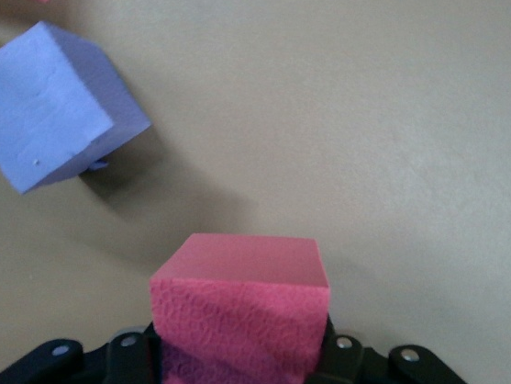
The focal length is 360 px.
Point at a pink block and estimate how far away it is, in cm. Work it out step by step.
Position in the image: (239, 301)
Endpoints: (153, 318), (326, 318)
Size in pixels = 326 - 153 = 173 px
Real size ~ 5.7 cm
Distance from the camera = focal length * real size / size in pixels = 360 * 5.7 / 173 = 11.9 cm
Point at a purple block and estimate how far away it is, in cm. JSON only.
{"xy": [56, 108], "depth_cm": 17.0}
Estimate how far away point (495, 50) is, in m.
0.232
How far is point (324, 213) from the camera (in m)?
0.248
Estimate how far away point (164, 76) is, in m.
0.226
